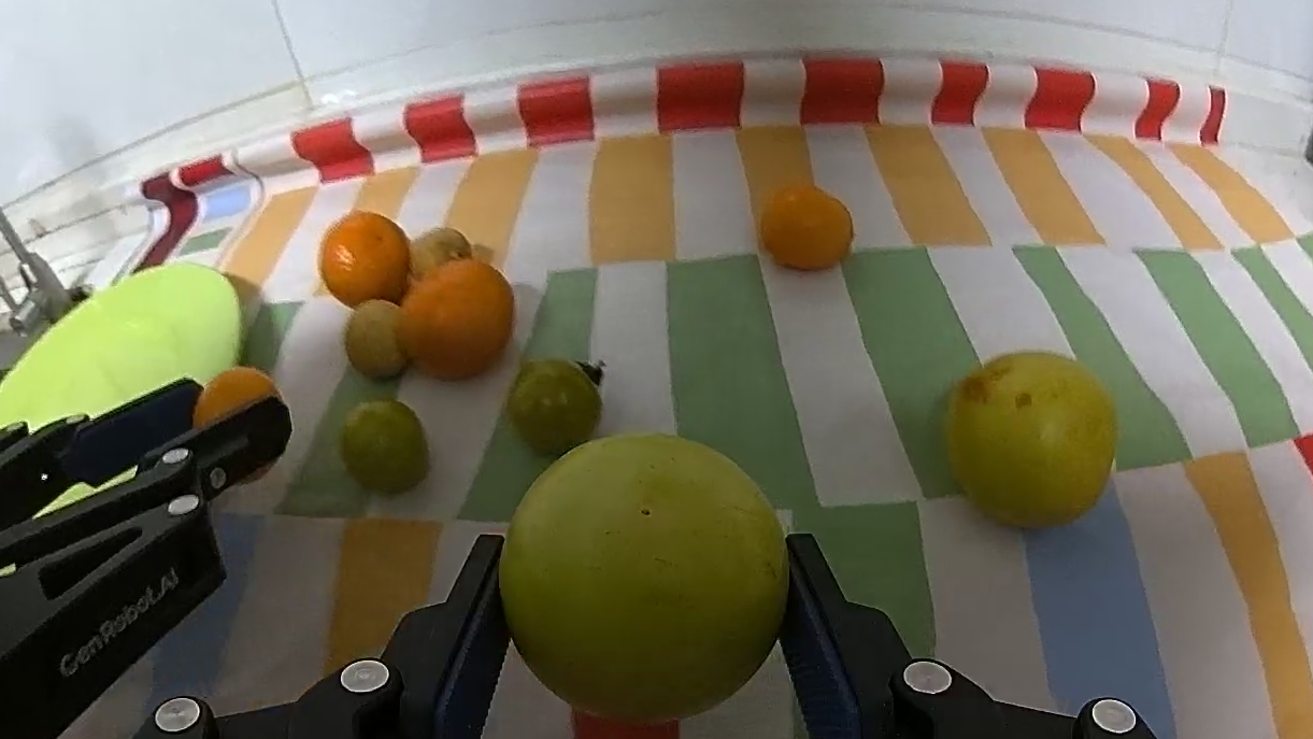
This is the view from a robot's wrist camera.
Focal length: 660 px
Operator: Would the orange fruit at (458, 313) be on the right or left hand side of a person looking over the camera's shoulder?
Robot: Left.
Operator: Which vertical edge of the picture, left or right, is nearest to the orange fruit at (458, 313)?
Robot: Left.
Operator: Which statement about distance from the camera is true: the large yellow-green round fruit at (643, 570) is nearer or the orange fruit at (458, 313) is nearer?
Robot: The large yellow-green round fruit is nearer.
